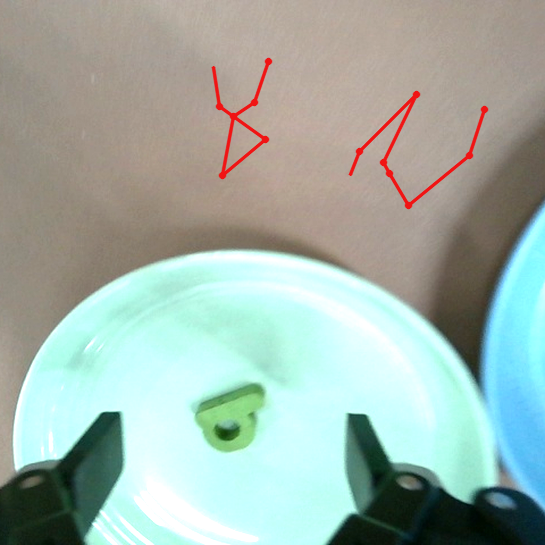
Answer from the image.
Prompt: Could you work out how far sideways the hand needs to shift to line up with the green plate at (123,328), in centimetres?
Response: I'd say 4.9 cm left.

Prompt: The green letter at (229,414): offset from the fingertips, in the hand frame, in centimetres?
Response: Shift 0.3 cm left, 0.1 cm up and 2.5 cm forward.

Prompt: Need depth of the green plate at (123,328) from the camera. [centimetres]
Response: The depth is 18.7 cm.

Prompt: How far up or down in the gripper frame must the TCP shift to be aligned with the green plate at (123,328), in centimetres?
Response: 3.8 cm up in the tool frame.

